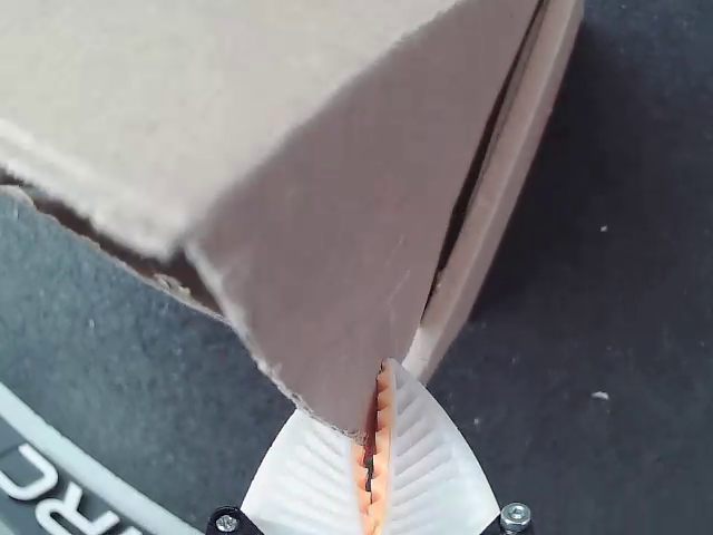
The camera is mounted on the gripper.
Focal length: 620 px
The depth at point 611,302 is twenty-one centimetres.
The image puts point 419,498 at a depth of eleven centimetres.
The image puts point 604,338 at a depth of twenty-two centimetres.
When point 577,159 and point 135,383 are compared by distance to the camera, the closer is point 577,159.
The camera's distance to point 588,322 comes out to twenty-two centimetres.
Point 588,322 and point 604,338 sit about one centimetre from each other.
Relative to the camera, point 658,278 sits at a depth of twenty centimetres.
